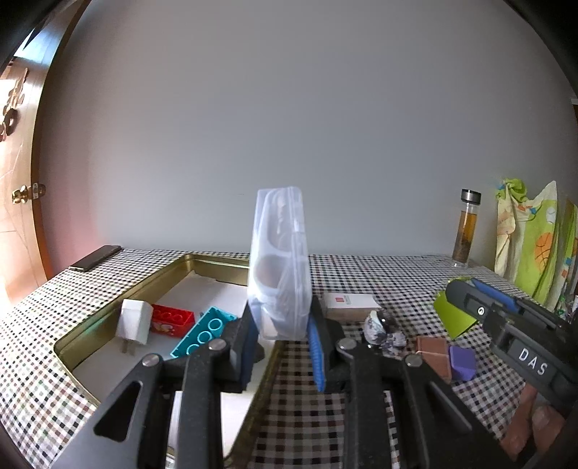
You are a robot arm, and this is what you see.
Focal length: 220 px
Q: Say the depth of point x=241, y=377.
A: Roughly 6.7 centimetres from the viewpoint.
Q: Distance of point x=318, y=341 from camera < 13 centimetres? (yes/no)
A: Yes
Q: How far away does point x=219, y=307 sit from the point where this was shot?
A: Looks like 29.0 centimetres.
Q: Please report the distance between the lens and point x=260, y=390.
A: 12.7 centimetres or so.
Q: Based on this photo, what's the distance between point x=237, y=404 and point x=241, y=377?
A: Just about 12.0 centimetres.
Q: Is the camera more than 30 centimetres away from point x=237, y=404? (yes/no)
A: No
